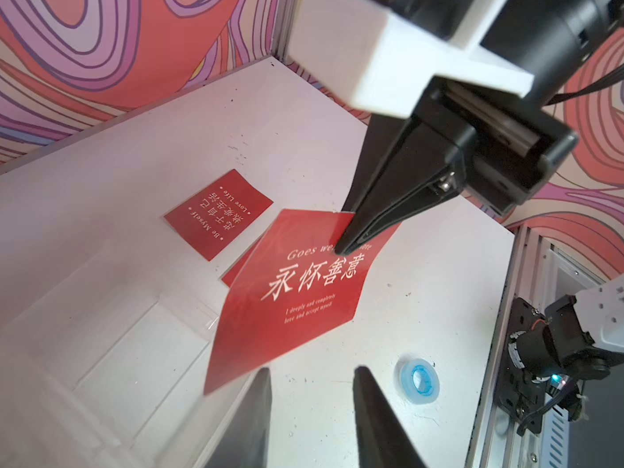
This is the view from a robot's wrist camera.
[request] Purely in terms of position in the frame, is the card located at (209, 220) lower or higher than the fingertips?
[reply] Higher.
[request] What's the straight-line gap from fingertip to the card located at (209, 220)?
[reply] 0.402 m.
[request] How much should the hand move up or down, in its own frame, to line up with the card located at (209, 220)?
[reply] Down by 0.125 m.
